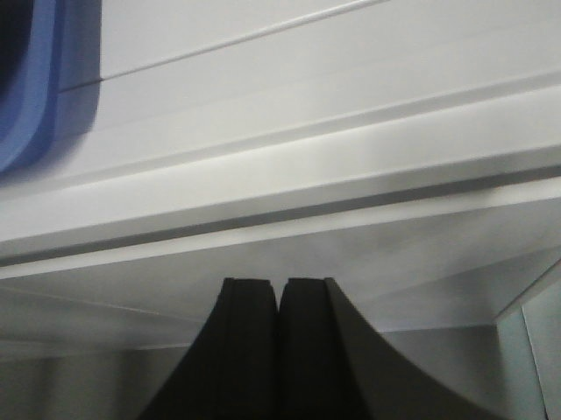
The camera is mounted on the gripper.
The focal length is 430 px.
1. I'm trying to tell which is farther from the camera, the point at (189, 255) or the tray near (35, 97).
The more distant is the point at (189, 255).
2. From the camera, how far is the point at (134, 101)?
The depth is 23.3 cm.
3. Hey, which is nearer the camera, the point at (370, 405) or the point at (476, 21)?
The point at (370, 405), I think.
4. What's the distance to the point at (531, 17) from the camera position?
Estimated at 18.7 cm.
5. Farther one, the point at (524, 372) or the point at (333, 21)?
That's the point at (524, 372).
